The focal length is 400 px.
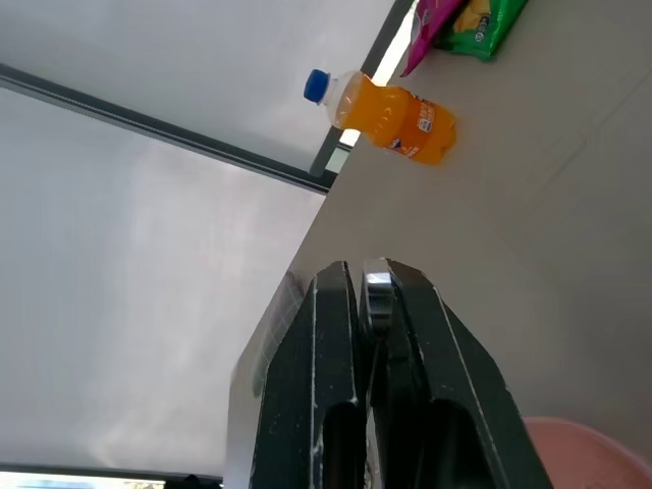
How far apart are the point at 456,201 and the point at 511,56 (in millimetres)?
141

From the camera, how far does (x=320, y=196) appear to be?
3.094ft

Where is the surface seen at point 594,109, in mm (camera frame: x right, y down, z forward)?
(188, -92, 273)

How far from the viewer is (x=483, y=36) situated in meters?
0.383

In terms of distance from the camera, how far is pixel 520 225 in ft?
1.003

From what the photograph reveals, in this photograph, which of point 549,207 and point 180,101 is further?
point 180,101

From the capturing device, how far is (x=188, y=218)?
969 millimetres

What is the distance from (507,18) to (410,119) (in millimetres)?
125

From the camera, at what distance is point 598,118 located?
26.9cm

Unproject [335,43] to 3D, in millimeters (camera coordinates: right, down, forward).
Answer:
(26, -356, 708)

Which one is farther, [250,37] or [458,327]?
[250,37]

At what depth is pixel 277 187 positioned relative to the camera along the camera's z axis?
93.3 cm

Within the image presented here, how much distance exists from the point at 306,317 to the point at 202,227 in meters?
0.963

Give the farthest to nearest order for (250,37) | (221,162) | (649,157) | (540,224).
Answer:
(221,162) > (250,37) > (540,224) > (649,157)

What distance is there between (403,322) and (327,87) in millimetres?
362

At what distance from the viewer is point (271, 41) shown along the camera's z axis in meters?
0.705

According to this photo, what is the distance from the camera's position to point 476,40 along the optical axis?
0.391 meters

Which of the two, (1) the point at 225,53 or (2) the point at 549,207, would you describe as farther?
(1) the point at 225,53

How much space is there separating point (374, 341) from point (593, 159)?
0.885 ft

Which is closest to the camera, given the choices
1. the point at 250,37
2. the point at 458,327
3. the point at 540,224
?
the point at 458,327

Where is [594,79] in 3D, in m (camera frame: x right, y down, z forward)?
(0.192, -0.115, 0.279)

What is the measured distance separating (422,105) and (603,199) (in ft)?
0.667

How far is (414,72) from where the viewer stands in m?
0.533
